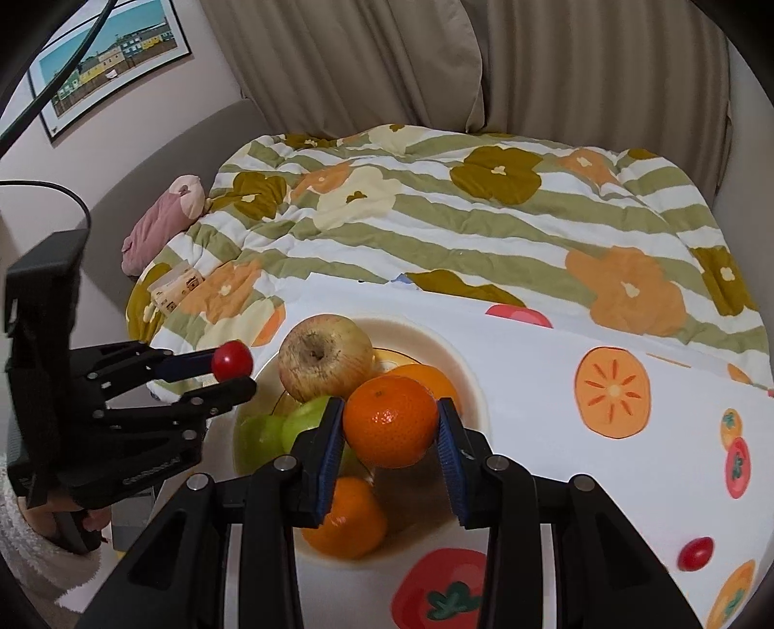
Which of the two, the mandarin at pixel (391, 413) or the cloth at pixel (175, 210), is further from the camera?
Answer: The cloth
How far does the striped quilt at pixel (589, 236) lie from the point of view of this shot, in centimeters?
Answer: 50.7 centimeters
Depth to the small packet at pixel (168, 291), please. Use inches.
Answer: 24.9 inches
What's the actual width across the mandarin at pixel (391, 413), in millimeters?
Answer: 34 millimeters
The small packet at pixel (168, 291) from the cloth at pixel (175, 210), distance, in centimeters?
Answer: 29.8 centimeters
